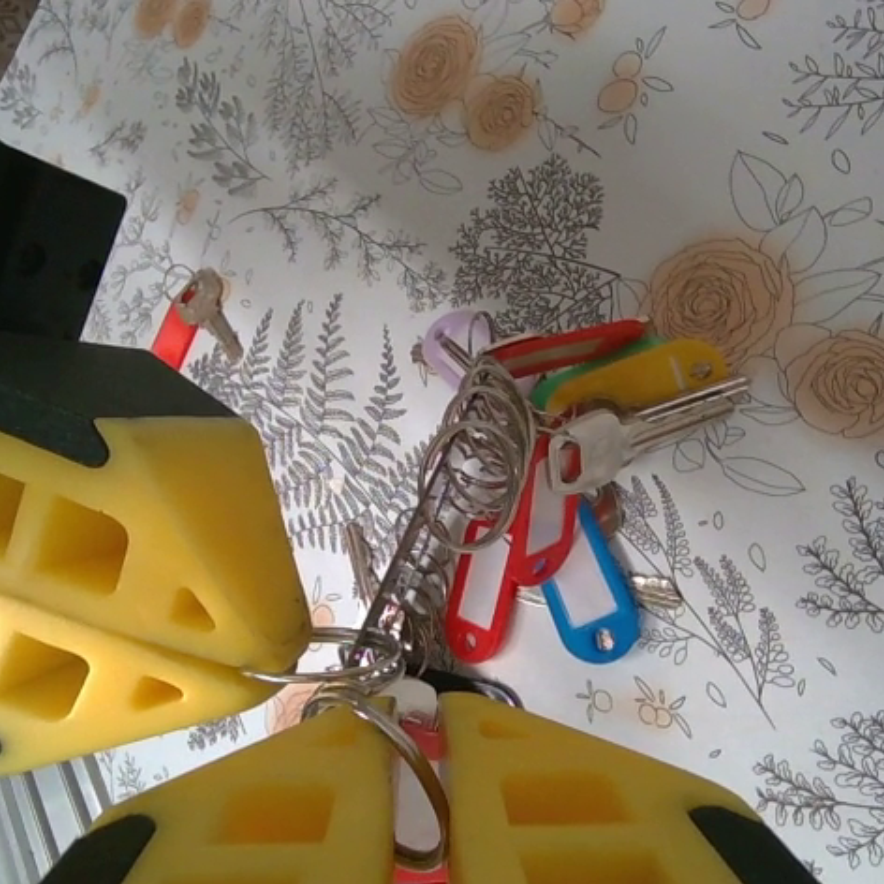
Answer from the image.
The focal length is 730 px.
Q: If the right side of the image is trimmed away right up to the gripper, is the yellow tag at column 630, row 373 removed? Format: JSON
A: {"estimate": "yes"}
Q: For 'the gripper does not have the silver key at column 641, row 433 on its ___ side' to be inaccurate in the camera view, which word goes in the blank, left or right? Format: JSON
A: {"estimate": "right"}
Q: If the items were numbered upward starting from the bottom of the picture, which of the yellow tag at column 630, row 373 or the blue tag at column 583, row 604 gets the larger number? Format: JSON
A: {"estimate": "the yellow tag"}
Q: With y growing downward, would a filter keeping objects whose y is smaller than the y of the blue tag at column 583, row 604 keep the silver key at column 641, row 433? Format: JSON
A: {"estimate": "yes"}
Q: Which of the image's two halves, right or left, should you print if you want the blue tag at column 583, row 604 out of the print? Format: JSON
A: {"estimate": "left"}
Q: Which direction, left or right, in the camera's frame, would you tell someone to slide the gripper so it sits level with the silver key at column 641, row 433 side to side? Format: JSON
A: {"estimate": "right"}
